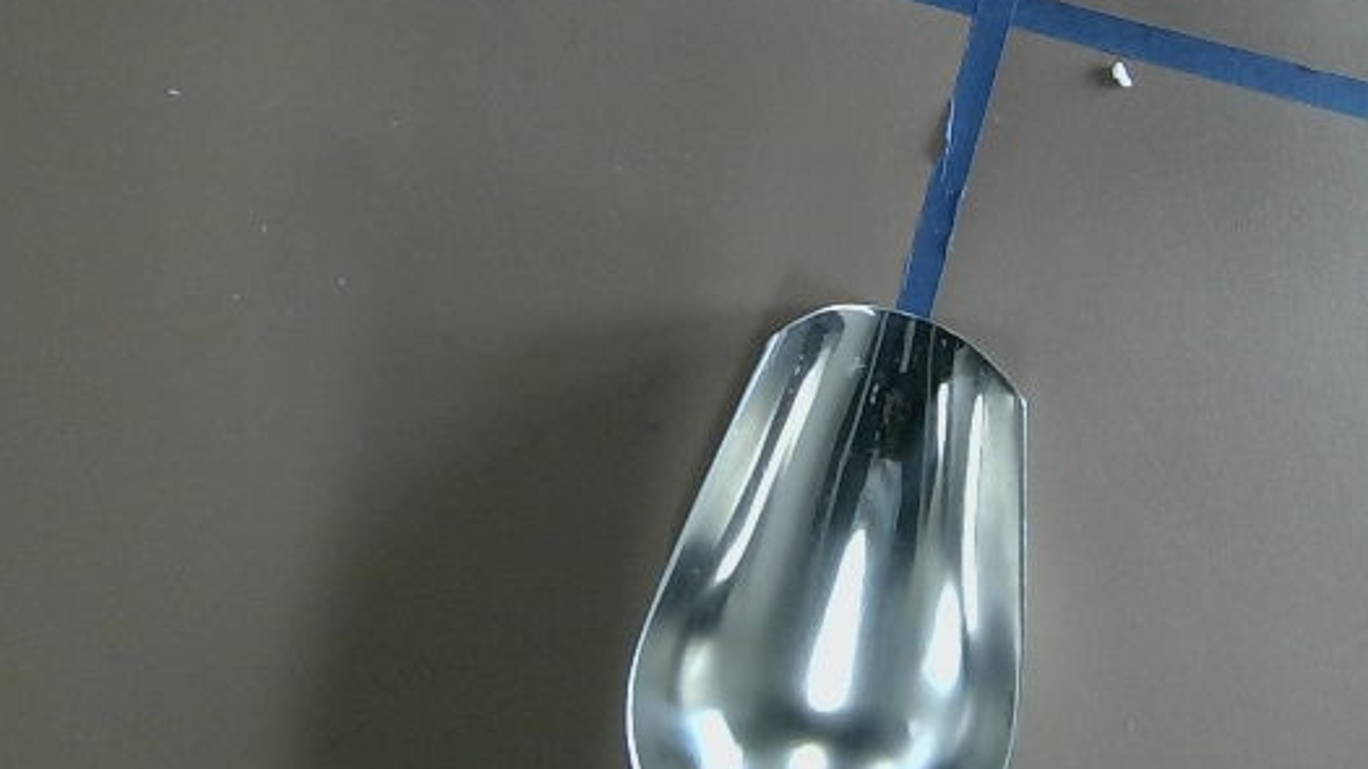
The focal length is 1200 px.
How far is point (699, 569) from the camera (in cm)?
31.5
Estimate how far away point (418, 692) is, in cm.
34.0
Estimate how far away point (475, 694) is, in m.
0.340
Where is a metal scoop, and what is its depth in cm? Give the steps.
Pixel: (824, 671)
Edges: (659, 586), (1018, 601)
Size in pixels = √((1018 - 659)² + (601 - 586)²) = 359 px
Physical size ≈ 9.6 cm
Depth = focal length · physical size / size in pixels = 1200 · 9.6 / 359 = 32.1 cm
